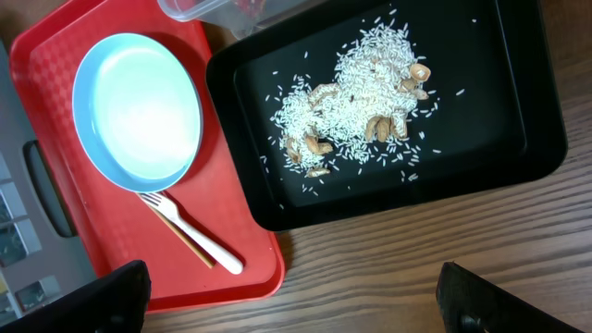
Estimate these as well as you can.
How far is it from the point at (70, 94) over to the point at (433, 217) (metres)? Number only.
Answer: 0.471
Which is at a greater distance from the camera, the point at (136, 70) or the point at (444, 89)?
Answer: point at (136, 70)
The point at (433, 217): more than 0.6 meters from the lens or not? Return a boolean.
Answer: false
